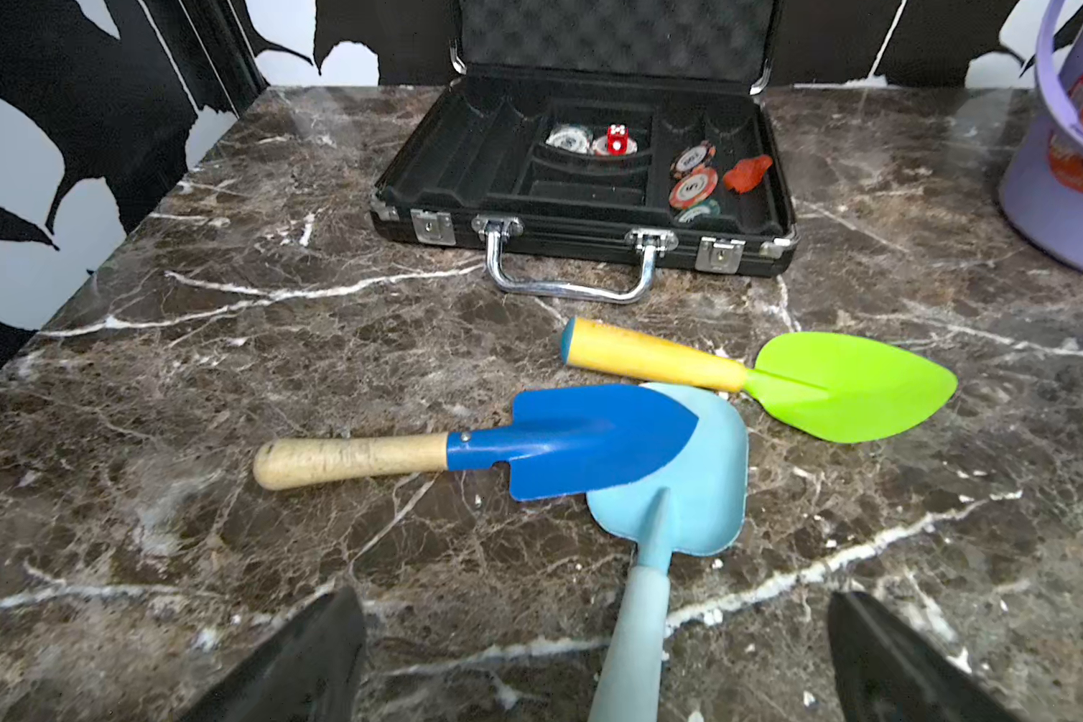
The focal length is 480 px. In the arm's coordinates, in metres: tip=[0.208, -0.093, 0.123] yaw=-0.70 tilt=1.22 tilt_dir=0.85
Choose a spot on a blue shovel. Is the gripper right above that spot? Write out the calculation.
Blue shovel: pixel (587, 434)
Where the gripper would land: (581, 711)
Gap right in the picture ≈ 0.001 m
Gap up in the picture ≈ 0.103 m
Picture right, in the arm's axes = (cos(yaw), sin(yaw)) = (cos(-0.70), sin(-0.70)) = (0.765, -0.644)
Picture up, in the arm's axes = (-sin(yaw), cos(yaw)) = (0.644, 0.765)
Move = gap right × picture right + gap up × picture up = 0.001 × (0.765, -0.644) + 0.103 × (0.644, 0.765) = (0.067, 0.078) m
Goal = tip + move = (0.208, -0.093) + (0.067, 0.078) = (0.275, -0.015) m
Distance to move = √(0.067² + 0.078²) = 0.103 m
Lined up (within 0.02 m)? 0.103 ≥ 0.02, so no
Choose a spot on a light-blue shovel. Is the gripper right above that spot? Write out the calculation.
Light-blue shovel: pixel (676, 471)
Where the gripper would land: (581, 711)
Gap right in the picture ≈ 0.043 m
Gap up in the picture ≈ 0.085 m
Picture right, in the arm's axes = (cos(yaw), sin(yaw)) = (cos(-0.70), sin(-0.70)) = (0.765, -0.644)
Picture up, in the arm's axes = (-sin(yaw), cos(yaw)) = (0.644, 0.765)
Move = gap right × picture right + gap up × picture up = 0.043 × (0.765, -0.644) + 0.085 × (0.644, 0.765) = (0.088, 0.037) m
Goal = tip + move = (0.208, -0.093) + (0.088, 0.037) = (0.296, -0.056) m
Distance to move = √(0.088² + 0.037²) = 0.095 m
Lined up (within 0.02 m)? 0.095 ≥ 0.02, so no
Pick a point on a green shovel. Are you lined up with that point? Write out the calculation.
Green shovel: pixel (846, 387)
Where the gripper would land: (581, 711)
Gap right in the picture ≈ 0.150 m
Gap up in the picture ≈ 0.141 m
Picture right, in the arm's axes = (cos(yaw), sin(yaw)) = (cos(-0.70), sin(-0.70)) = (0.765, -0.644)
Picture up, in the arm's axes = (-sin(yaw), cos(yaw)) = (0.644, 0.765)
Move = gap right × picture right + gap up × picture up = 0.150 × (0.765, -0.644) + 0.141 × (0.644, 0.765) = (0.206, 0.011) m
Goal = tip + move = (0.208, -0.093) + (0.206, 0.011) = (0.414, -0.082) m
Distance to move = √(0.206² + 0.011²) = 0.206 m
Lined up (within 0.02 m)? 0.206 ≥ 0.02, so no
